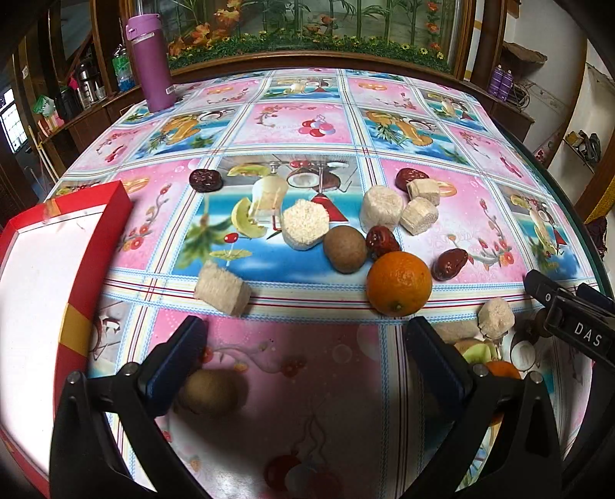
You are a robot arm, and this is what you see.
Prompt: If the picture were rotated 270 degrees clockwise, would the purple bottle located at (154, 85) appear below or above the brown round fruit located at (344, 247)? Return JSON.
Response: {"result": "below"}

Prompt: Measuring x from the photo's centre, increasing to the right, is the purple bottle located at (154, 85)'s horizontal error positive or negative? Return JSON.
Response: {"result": "negative"}

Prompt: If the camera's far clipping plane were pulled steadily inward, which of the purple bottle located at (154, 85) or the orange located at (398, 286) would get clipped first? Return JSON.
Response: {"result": "the purple bottle"}

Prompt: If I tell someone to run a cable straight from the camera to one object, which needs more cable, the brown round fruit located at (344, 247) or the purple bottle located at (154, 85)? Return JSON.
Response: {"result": "the purple bottle"}

